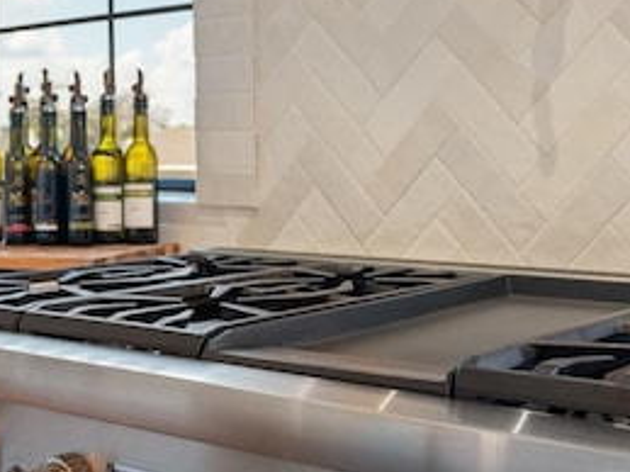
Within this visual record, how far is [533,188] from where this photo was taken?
1.53m

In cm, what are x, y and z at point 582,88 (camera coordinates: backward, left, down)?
(-147, -35, -19)

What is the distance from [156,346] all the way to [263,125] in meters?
0.83

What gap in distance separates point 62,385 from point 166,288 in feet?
0.93

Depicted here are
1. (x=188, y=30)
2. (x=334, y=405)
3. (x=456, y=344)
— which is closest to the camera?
(x=334, y=405)

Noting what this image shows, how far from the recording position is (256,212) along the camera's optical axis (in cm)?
187

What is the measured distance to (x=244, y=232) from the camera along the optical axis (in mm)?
1891

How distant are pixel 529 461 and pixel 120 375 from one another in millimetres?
414

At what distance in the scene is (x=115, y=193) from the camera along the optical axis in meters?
1.92

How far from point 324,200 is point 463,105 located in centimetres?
29

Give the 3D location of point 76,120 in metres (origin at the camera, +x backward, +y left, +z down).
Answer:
(-1.95, 0.41, -0.20)

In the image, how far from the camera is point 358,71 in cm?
171

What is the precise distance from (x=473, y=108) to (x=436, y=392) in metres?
0.79

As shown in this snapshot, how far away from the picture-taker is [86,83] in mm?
2385

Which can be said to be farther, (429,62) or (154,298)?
(429,62)

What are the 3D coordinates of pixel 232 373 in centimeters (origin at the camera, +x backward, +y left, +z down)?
(-98, 7, 12)

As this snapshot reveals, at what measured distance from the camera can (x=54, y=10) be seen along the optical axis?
2476mm

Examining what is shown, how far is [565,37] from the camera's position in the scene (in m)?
1.48

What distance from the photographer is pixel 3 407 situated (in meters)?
1.17

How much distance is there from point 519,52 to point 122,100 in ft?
3.30

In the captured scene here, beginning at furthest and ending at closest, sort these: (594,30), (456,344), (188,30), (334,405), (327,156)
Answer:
(188,30), (327,156), (594,30), (456,344), (334,405)

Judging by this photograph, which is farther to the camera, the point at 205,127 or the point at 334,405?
the point at 205,127

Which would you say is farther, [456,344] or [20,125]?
[20,125]
